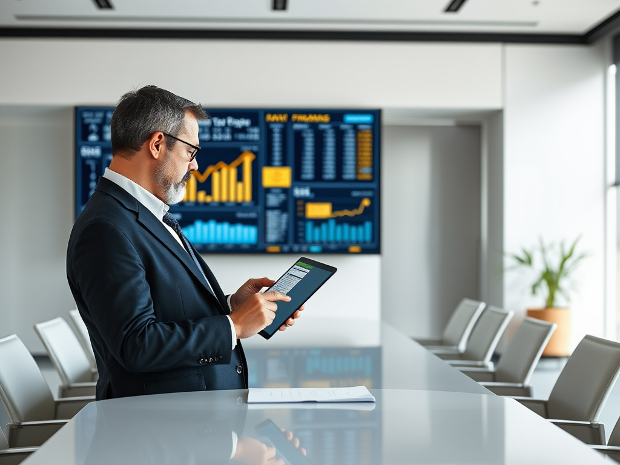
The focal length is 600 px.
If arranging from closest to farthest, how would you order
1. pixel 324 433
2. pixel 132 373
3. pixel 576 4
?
pixel 324 433 < pixel 132 373 < pixel 576 4

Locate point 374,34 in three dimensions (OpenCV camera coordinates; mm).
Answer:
(598, -1834, 5609)

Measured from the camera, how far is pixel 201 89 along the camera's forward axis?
18.0 ft

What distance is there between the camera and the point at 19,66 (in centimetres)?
539

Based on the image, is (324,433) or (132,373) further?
(132,373)

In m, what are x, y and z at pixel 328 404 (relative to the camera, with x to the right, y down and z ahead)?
(0.05, 0.42, 1.50)

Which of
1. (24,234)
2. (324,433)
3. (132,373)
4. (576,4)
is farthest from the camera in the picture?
(24,234)

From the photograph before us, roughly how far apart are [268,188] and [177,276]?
392cm

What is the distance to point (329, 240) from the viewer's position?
5418 millimetres

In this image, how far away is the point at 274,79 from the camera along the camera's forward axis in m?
5.52

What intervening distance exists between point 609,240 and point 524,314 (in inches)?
42.0

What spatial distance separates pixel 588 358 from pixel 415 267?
13.5 ft

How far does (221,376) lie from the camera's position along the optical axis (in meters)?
1.62

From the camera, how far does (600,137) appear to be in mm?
5672

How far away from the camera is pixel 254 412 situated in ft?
4.66

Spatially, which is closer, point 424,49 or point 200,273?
point 200,273

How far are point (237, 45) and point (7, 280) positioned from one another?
10.5 feet

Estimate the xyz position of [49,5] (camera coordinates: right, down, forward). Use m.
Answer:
(-2.15, -1.88, 5.00)

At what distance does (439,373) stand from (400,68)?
4.10 metres

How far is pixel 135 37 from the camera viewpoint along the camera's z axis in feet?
18.0

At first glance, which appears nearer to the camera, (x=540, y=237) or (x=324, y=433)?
(x=324, y=433)

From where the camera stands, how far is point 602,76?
570cm

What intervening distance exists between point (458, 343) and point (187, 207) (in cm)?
278
